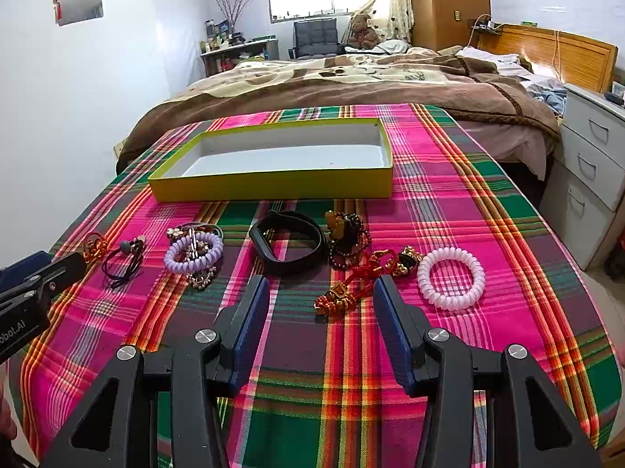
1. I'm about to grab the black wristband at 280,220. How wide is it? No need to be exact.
2 inches
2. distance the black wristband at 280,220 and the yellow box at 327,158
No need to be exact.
5 inches
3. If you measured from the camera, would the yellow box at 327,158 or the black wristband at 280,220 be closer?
the black wristband
